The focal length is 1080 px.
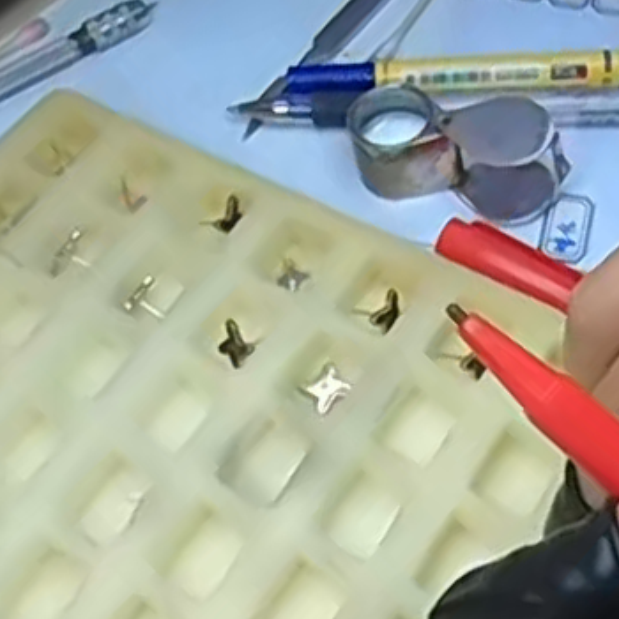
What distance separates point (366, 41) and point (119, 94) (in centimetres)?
7.7

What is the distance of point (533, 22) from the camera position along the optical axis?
0.333 meters

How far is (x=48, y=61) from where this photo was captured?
337 mm

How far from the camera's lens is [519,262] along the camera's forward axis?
276mm

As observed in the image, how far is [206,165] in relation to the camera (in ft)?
0.963

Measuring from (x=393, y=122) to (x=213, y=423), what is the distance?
0.331ft

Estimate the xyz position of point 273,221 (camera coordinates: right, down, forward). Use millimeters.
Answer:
(-9, -23, 281)

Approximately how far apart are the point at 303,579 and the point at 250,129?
13.8cm

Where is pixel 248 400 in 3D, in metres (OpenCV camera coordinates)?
(-0.014, 0.022, 0.259)

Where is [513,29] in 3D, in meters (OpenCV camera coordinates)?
(0.064, -0.087, 0.333)

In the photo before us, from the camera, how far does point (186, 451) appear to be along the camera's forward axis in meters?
0.255

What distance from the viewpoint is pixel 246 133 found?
0.319 meters

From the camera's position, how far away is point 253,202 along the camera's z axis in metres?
0.287

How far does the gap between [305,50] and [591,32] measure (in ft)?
0.291

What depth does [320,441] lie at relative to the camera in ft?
0.816

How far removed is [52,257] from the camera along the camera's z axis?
0.287 meters
